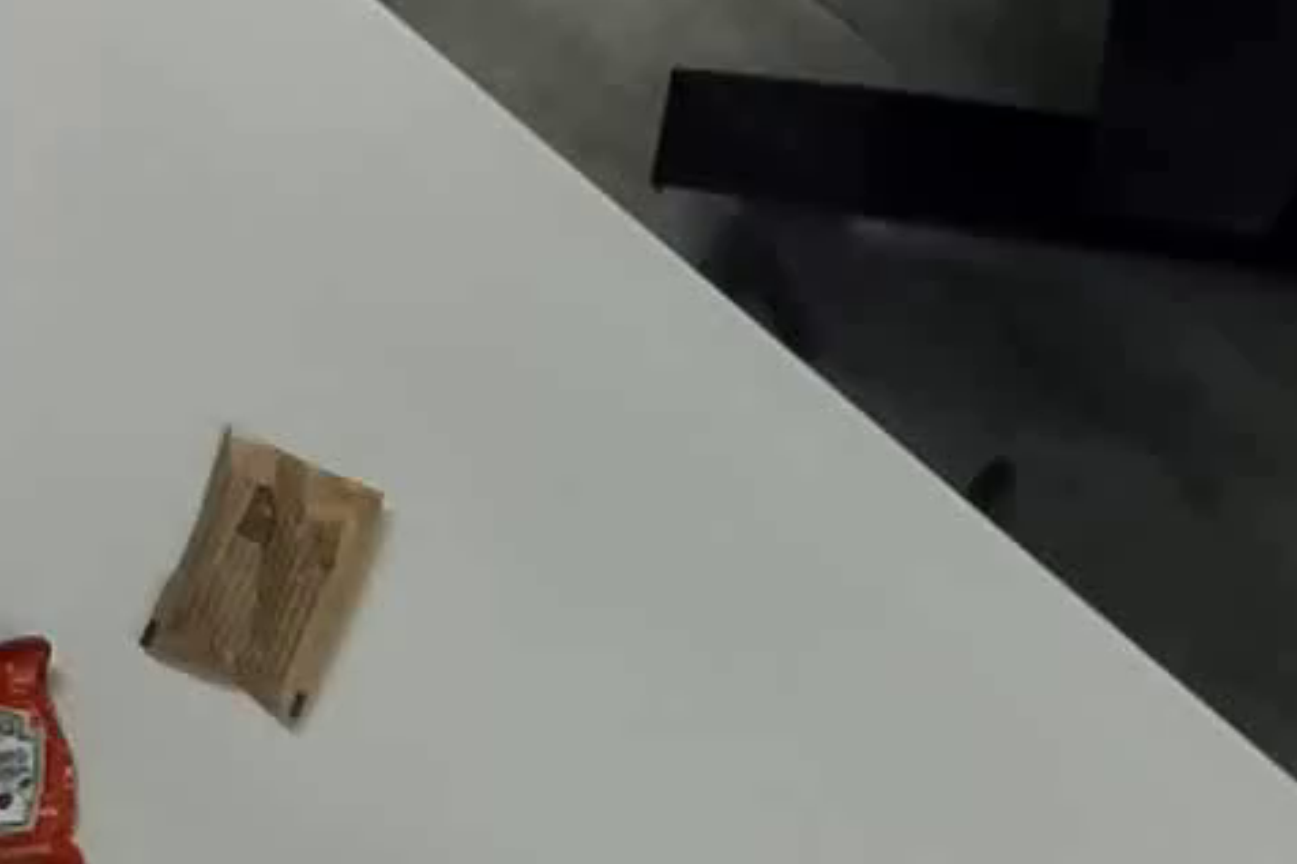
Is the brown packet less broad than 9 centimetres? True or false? True
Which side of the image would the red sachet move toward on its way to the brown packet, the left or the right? right
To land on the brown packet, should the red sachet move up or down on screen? up
